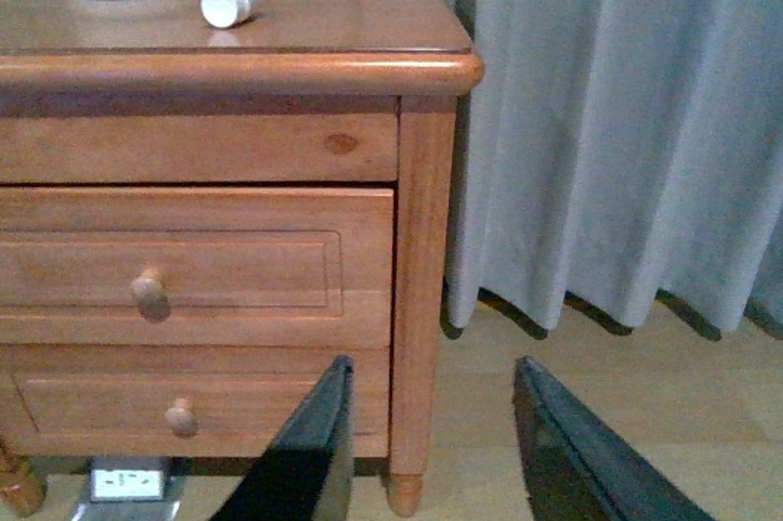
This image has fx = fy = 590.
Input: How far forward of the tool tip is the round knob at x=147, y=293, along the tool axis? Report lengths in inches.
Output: That'd be 11.9 inches.
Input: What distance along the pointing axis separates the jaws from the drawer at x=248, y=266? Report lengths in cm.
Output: The drawer at x=248, y=266: 31.3 centimeters.
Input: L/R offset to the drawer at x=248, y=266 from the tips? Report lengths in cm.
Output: Close to 11.2 centimeters to the left.
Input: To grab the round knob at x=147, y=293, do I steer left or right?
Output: Hmm, left.
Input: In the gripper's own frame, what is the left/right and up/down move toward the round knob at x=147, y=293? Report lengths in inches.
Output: It's 7.5 inches to the left and 7.5 inches down in the gripper's frame.
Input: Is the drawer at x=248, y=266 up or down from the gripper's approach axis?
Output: In the gripper's frame, the vertical direction toward the drawer at x=248, y=266 is down.
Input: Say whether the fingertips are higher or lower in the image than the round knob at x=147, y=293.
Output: The fingertips are lower in the image.
